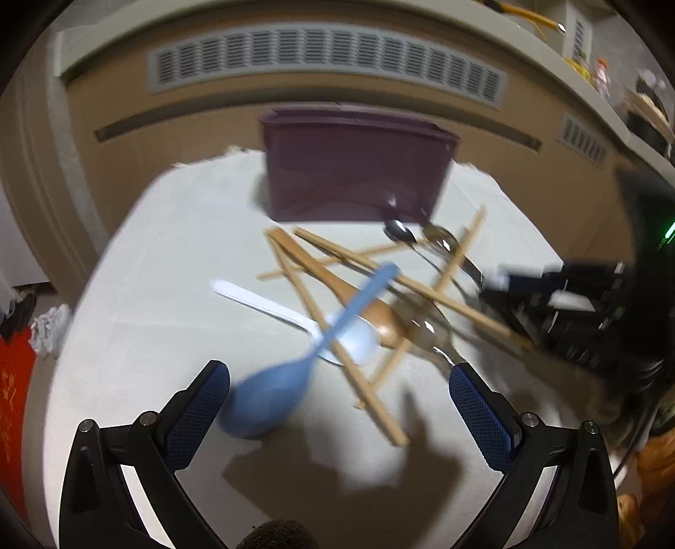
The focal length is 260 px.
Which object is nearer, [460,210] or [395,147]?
[395,147]

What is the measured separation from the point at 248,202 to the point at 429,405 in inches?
10.52

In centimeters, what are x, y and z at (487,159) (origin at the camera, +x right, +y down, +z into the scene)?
(28.9, -24.4, 40.4)

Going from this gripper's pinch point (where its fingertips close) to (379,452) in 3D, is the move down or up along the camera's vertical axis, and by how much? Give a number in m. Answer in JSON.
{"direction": "down", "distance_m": 0.061}

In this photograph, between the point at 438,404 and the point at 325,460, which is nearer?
the point at 325,460

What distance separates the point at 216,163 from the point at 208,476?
39.8 cm

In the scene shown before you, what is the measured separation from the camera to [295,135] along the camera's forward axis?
184 millimetres

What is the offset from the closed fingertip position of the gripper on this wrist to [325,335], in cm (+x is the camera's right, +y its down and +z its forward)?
(-0.8, -0.3, 3.2)

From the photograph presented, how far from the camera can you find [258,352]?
161 mm

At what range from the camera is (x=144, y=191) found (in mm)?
355

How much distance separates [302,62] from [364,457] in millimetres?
434

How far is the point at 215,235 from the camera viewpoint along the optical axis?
0.767ft

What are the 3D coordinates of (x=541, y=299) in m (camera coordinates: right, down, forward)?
(0.156, 0.011, 0.154)

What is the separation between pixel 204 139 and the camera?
1.061 feet

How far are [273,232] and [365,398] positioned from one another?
0.162 m

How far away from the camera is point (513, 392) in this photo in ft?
0.499

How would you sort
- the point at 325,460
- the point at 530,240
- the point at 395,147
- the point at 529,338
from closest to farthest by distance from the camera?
the point at 325,460 < the point at 529,338 < the point at 395,147 < the point at 530,240

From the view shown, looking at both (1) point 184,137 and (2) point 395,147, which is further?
(1) point 184,137

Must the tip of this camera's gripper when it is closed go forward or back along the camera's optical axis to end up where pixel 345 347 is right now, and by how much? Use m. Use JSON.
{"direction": "forward", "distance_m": 0.037}

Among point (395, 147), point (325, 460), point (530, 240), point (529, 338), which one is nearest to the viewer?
point (325, 460)

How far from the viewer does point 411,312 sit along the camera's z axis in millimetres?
183

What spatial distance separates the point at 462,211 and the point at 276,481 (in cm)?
34.7

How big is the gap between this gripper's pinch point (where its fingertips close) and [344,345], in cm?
3.8

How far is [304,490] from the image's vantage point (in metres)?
0.107

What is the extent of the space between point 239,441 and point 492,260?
284mm

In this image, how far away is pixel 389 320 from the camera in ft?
0.589

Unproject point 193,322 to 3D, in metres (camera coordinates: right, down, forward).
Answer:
(-0.107, 0.028, 0.169)
